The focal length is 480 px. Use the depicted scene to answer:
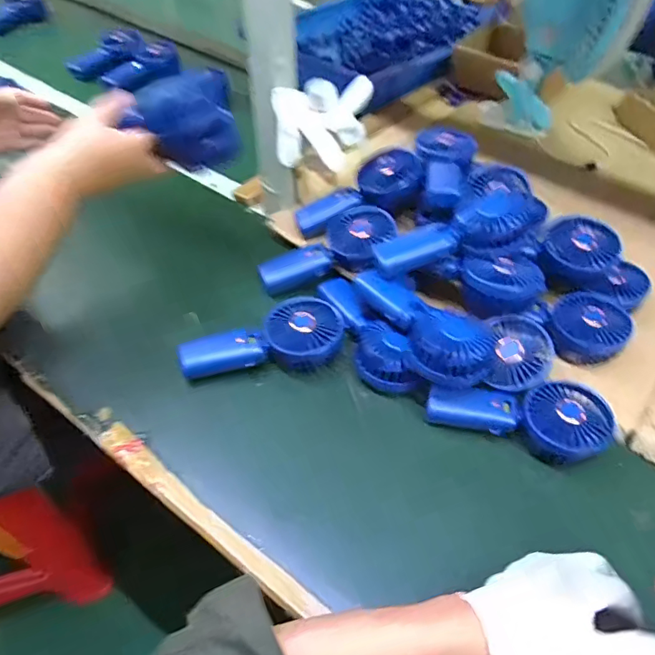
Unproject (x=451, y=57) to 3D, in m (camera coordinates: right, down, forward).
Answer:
(0.257, -0.540, 1.055)

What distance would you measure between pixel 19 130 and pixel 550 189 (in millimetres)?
858

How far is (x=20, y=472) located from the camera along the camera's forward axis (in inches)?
30.37

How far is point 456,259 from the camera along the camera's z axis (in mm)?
576

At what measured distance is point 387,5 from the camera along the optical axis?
127.9cm

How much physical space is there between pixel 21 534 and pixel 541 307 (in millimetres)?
923

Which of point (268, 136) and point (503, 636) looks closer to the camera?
point (503, 636)

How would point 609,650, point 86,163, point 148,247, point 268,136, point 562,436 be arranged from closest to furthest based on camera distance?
point 609,650 < point 562,436 < point 86,163 < point 268,136 < point 148,247

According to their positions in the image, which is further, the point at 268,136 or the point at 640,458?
the point at 268,136

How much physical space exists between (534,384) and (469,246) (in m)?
0.173

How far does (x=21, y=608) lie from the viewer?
0.897 metres

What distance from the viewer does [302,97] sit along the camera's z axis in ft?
2.080

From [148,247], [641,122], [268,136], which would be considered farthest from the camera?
[641,122]

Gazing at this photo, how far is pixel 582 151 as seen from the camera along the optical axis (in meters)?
0.935

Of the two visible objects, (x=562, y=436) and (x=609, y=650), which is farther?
(x=562, y=436)

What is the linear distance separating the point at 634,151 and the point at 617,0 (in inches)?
9.61

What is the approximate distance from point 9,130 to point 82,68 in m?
0.345

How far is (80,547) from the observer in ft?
2.941

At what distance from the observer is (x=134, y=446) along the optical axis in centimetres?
47.3

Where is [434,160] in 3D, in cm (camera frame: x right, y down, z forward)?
(14.8, -22.2, 68.7)

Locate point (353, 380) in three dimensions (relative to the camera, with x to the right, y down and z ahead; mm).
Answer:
(31, 64, 554)

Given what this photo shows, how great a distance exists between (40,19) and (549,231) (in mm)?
1371

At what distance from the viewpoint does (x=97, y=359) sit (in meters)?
0.712
